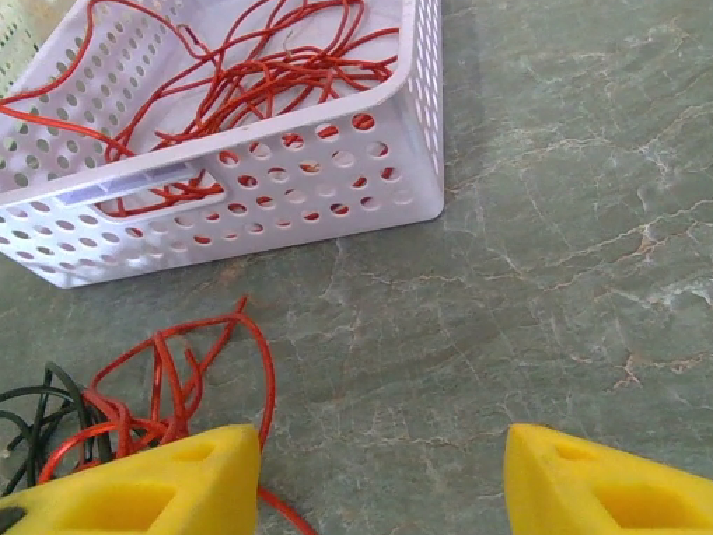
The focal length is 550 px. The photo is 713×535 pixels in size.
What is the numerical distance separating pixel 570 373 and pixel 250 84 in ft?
0.96

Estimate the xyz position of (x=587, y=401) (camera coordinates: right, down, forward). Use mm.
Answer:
(78, 45, 183)

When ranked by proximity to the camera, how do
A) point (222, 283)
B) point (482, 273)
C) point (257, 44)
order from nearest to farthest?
point (482, 273) → point (222, 283) → point (257, 44)

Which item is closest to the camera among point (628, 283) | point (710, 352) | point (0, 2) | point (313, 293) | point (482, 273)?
point (710, 352)

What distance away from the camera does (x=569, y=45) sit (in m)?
0.29

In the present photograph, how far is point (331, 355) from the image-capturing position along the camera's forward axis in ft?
0.77

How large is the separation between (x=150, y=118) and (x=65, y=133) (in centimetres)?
6.8

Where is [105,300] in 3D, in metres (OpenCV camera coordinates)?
(-0.141, 0.018, 0.314)

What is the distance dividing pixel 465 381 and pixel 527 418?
0.03 metres

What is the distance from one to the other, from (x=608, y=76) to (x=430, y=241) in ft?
0.41

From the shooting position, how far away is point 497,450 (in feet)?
0.61

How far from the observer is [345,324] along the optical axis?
24.0cm

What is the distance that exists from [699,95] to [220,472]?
25.8 centimetres

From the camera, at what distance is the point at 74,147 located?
14.20 inches

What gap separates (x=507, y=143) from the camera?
0.26 metres

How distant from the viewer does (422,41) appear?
0.780 ft

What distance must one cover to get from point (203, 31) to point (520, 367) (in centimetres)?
40.6

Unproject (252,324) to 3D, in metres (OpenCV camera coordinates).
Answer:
(-0.048, 0.026, 0.258)

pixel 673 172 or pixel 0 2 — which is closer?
pixel 673 172

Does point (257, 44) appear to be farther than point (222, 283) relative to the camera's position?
Yes

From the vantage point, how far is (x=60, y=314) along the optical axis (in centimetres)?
32.2

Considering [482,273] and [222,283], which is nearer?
[482,273]

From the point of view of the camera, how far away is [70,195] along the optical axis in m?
0.24
